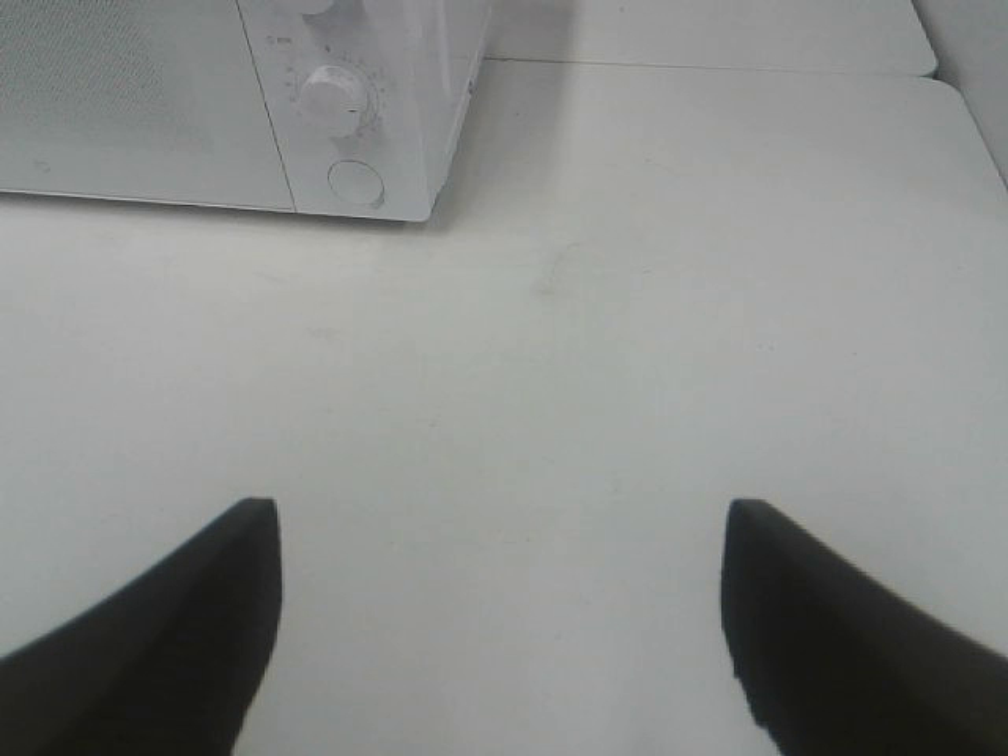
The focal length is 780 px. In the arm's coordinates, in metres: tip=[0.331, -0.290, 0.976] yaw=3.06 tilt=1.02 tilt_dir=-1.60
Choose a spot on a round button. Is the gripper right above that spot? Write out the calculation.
Round button: at (358, 185)
Spot straight below the gripper: below the picture
Gap right in the picture ≈ -0.104 m
Gap up in the picture ≈ 0.347 m
Picture right, in the arm's axes = (cos(yaw), sin(yaw)) = (cos(3.06), sin(3.06)) = (-0.997, 0.082)
Picture up, in the arm's axes = (-sin(yaw), cos(yaw)) = (-0.082, -0.997)
Move = gap right × picture right + gap up × picture up = -0.104 × (-0.997, 0.082) + 0.347 × (-0.082, -0.997) = (0.075, -0.354) m
Goal = tip + move = (0.331, -0.290) + (0.075, -0.354) = (0.406, -0.644) m
Length of the move = √(0.075² + (-0.354)²) = 0.362 m
Lined up (within 0.02 m)? 0.362 ≥ 0.02, so no
